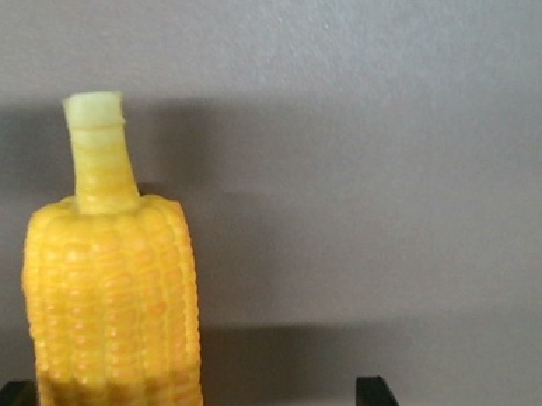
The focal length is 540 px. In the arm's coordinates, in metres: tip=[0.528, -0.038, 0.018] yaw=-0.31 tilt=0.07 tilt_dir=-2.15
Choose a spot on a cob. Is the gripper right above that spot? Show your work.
Cob: pixel (116, 354)
Spot straight below the gripper: (198, 385)
Error right in the picture ≈ -0.020 m
Error up in the picture ≈ 0.019 m
Picture right, in the arm's axes = (cos(yaw), sin(yaw)) = (cos(-0.31), sin(-0.31)) = (0.952, -0.305)
Picture up, in the arm's axes = (-sin(yaw), cos(yaw)) = (0.305, 0.952)
Move = error right × picture right + error up × picture up = -0.020 × (0.952, -0.305) + 0.019 × (0.305, 0.952) = (-0.013, 0.024) m
Goal = tip + move = (0.528, -0.038) + (-0.013, 0.024) = (0.515, -0.014) m
Length of the move = √((-0.013)² + 0.024²) = 0.027 m
Lined up (within 0.02 m)? 0.027 ≥ 0.02, so no
